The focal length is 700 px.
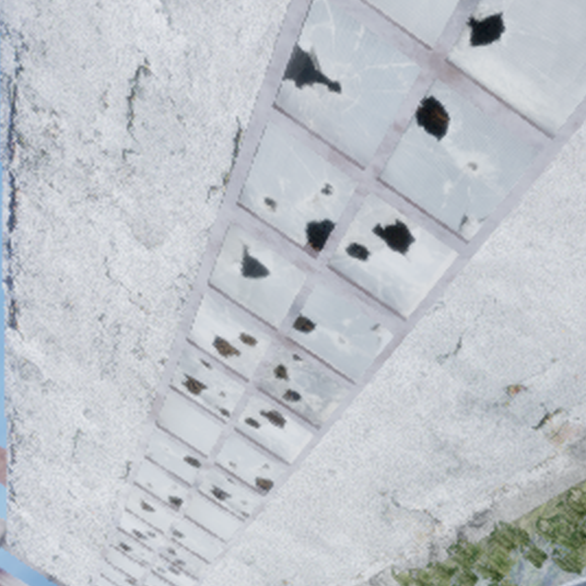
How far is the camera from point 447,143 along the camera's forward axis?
1368 centimetres

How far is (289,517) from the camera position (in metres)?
11.6

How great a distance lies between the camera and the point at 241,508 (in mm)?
23791

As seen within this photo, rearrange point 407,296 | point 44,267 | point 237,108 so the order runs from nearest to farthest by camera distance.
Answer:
point 237,108
point 44,267
point 407,296

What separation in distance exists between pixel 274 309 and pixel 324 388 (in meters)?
10.4

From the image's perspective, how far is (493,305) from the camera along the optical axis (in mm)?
6995

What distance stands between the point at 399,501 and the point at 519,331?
3.92 metres

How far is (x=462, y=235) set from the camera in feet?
22.5

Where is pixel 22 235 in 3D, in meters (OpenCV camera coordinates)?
(-3.67, -0.69, 10.14)

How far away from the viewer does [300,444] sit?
26.2 m

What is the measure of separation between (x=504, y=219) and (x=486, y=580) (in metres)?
4.74

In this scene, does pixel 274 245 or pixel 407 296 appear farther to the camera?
pixel 407 296

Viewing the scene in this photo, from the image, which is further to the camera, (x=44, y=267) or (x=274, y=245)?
(x=44, y=267)

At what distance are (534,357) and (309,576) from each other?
7633mm

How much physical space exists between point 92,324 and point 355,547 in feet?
18.1

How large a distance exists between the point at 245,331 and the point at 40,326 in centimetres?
1727

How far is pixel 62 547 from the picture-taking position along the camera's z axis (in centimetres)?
1844

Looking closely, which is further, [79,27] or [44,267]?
[44,267]

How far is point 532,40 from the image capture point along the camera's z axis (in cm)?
1564

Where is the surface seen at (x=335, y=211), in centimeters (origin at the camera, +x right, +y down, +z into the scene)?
(191, -326, 3113)

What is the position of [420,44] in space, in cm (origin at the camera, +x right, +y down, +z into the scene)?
(104, -190, 595)

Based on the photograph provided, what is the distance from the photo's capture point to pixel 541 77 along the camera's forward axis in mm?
14429

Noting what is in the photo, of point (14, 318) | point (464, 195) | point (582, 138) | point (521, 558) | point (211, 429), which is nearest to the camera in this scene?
point (582, 138)
